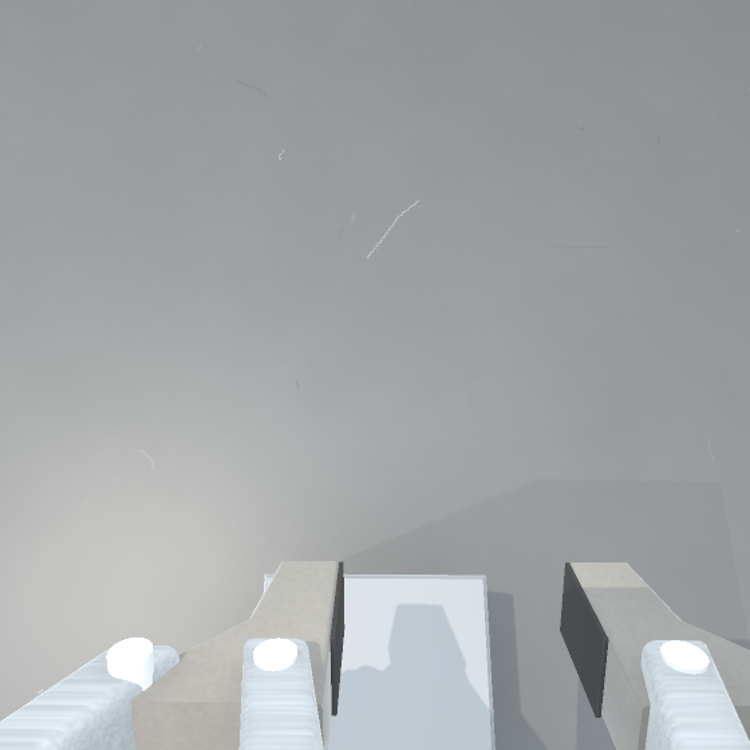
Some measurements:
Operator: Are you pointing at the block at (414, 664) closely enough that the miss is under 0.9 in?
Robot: Nope
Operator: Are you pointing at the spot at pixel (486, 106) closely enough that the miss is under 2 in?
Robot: Nope
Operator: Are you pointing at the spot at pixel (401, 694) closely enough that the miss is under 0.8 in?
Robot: Nope
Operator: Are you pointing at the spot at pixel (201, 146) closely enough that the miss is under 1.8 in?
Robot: Nope
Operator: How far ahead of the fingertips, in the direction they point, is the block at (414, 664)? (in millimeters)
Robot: Approximately 38 mm.
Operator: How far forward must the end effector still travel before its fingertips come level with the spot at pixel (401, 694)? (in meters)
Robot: Looks like 0.034 m.
